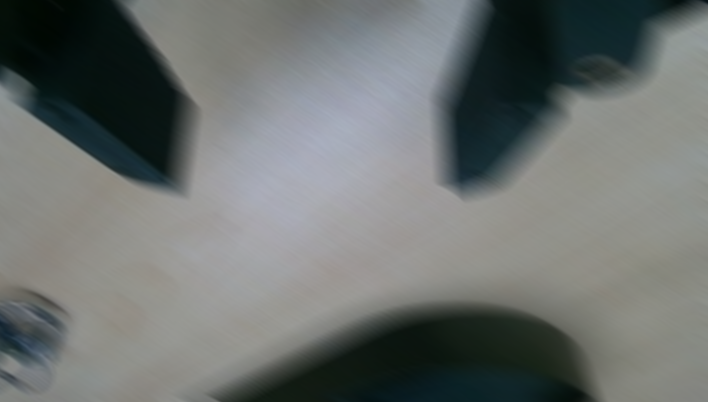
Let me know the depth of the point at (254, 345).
About 23.4cm.
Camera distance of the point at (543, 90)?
About 6.6cm.
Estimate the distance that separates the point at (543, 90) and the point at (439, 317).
About 16.0cm.
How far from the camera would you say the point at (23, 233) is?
About 17.8cm.
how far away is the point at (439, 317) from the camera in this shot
About 20.9cm.
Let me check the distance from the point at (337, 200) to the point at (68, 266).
About 12.3cm.
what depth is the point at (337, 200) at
About 16.8cm.
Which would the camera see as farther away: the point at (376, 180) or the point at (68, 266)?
The point at (68, 266).
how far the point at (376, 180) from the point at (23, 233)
About 14.4cm.
